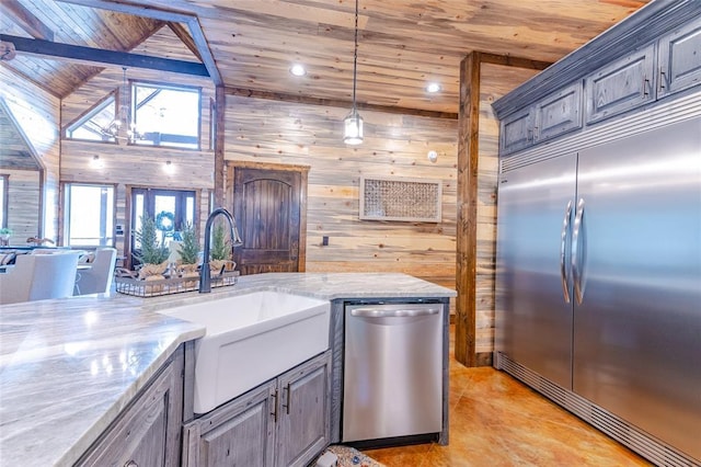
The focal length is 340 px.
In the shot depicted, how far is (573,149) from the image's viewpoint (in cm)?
239

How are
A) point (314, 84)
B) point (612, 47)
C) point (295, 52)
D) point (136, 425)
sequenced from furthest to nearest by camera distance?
point (314, 84) > point (295, 52) > point (612, 47) > point (136, 425)

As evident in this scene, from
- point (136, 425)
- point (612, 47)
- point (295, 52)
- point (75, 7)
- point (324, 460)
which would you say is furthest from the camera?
point (75, 7)

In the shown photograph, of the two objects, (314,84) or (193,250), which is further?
(314,84)

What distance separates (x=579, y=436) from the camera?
6.79ft

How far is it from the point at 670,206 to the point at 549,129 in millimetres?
1122

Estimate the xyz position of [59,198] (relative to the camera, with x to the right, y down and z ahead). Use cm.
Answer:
(-655, -78, 777)

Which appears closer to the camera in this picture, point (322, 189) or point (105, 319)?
point (105, 319)

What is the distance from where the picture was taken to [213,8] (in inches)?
105

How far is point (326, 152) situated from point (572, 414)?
11.3ft

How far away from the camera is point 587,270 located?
84.3 inches

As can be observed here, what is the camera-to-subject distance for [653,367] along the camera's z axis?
5.84 ft

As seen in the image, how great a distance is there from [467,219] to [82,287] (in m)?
5.04

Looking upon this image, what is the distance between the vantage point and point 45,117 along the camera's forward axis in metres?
7.23

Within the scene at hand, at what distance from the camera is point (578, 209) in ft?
7.20

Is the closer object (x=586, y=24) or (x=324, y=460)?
(x=324, y=460)

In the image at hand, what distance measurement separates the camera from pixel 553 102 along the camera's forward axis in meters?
2.59

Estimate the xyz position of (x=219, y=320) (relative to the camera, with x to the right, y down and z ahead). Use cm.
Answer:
(-66, 44, 173)

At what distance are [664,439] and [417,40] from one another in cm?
317

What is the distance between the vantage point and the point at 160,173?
26.8 feet

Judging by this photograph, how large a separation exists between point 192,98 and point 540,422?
9.33m

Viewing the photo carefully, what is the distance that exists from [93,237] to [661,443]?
1008cm

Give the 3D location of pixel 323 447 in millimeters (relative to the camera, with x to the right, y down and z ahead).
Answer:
(-137, 1089, 1753)
